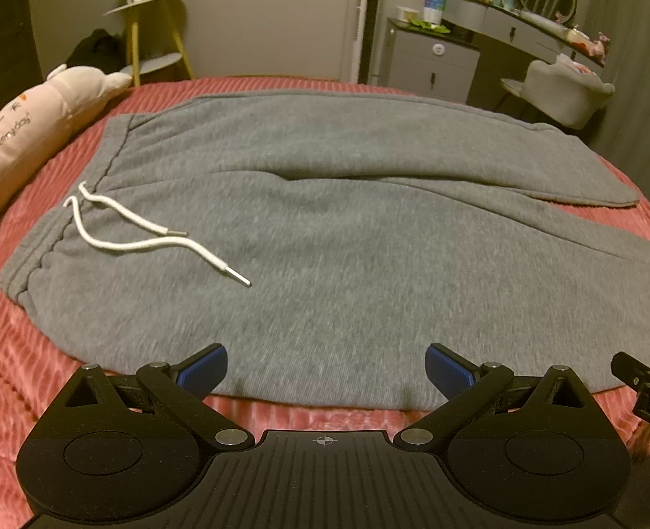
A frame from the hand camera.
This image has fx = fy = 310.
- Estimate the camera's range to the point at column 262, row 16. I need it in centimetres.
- I'd say 144.5 centimetres.
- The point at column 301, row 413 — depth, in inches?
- Roughly 8.2 inches.
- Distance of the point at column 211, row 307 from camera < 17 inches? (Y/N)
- Y
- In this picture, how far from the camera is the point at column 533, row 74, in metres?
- It's roughly 1.022 metres from the lens.
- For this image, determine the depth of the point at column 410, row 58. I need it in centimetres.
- Roughly 123.8 centimetres.
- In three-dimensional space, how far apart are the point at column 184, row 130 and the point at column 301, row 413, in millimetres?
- roughly 461 millimetres
